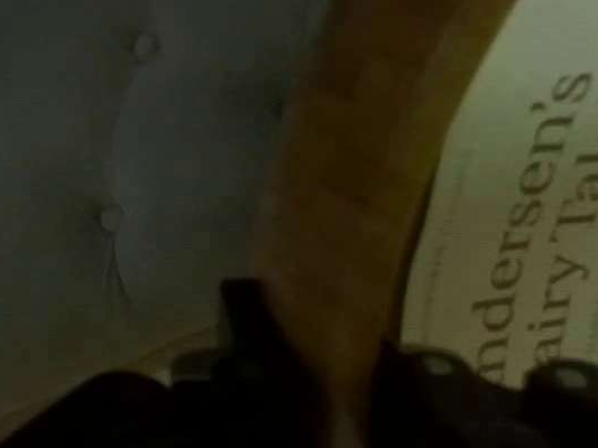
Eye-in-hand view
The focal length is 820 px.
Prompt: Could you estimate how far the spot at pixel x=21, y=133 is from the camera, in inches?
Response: 24.4 in, roughly.

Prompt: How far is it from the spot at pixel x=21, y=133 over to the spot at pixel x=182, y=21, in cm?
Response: roughly 15.3 cm

